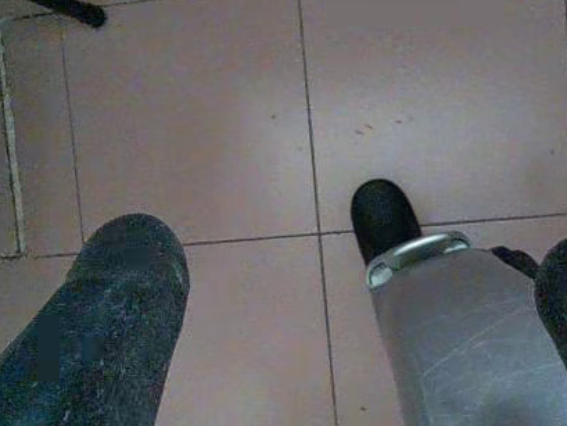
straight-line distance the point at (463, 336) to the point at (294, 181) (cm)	51
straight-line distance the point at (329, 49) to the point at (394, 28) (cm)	8
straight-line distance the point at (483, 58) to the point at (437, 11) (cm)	7
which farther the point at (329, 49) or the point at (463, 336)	point at (329, 49)
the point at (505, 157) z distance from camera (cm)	61
